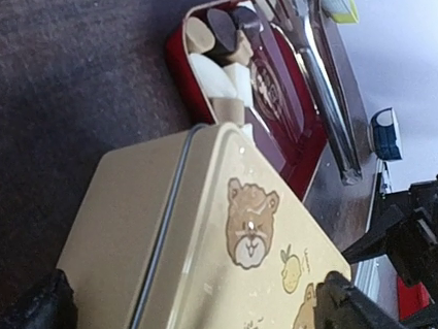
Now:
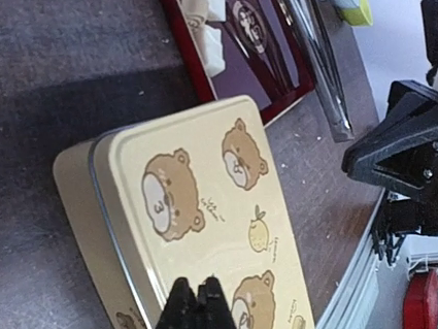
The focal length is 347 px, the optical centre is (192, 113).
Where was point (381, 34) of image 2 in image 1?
[364, 25]
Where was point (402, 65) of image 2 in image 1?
[386, 56]
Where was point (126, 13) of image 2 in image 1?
[163, 120]
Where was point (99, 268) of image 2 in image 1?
out of view
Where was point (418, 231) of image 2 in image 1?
hidden
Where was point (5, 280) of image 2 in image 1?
out of view
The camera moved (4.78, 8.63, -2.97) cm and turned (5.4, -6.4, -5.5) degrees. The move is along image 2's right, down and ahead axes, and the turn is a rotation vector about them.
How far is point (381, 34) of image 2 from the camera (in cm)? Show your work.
In image 1: (364, 25)
Lens distortion: too large to triangulate
Depth by eye ~ 68.5 cm
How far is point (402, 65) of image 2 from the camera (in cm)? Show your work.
In image 1: (386, 56)
Lens distortion: too large to triangulate
Depth by eye ~ 66.9 cm
